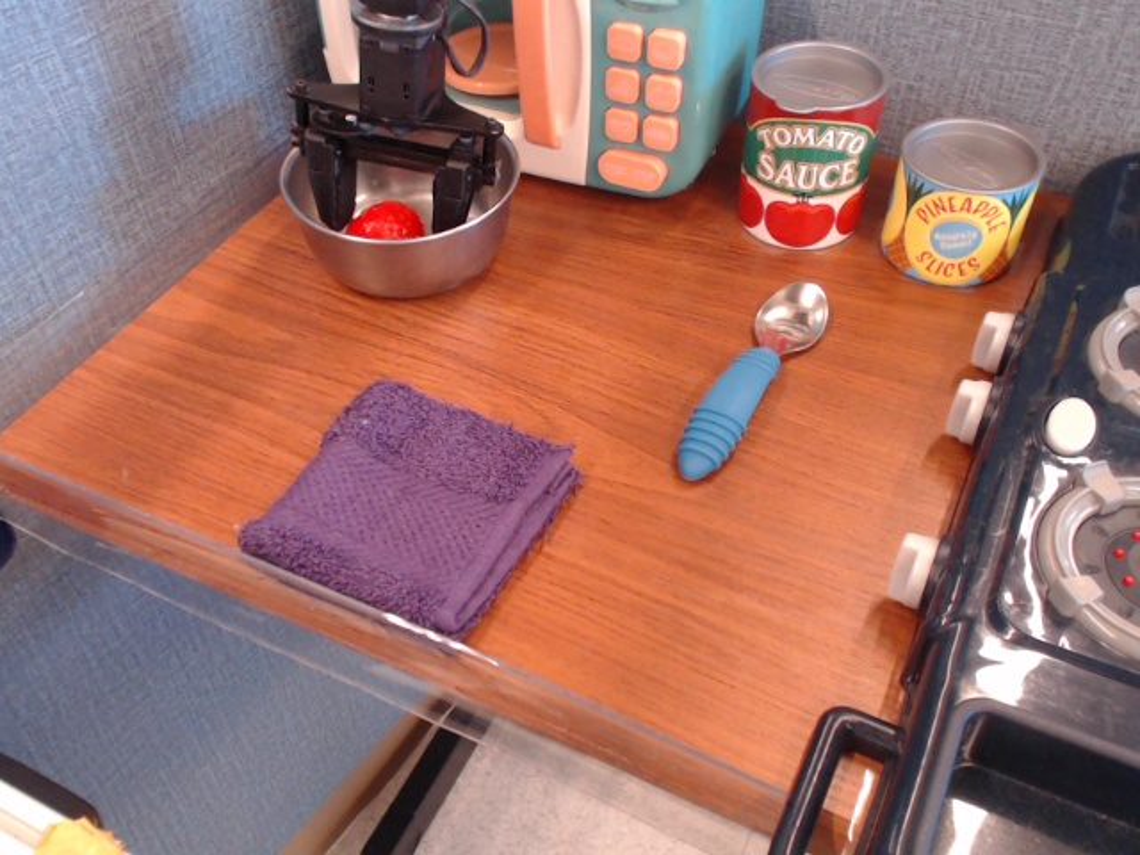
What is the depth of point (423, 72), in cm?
48.8
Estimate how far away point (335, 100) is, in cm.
50.5
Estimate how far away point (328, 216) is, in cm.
53.7
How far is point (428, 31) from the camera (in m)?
0.470
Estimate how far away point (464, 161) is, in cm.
50.7
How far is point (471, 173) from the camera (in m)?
0.516
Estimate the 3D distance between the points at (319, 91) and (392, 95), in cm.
4.3
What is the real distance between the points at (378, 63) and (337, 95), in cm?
3.7
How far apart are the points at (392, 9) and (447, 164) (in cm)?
7.2
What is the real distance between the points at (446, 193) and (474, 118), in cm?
3.7
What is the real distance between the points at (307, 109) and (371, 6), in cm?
6.9
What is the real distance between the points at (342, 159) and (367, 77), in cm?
5.2
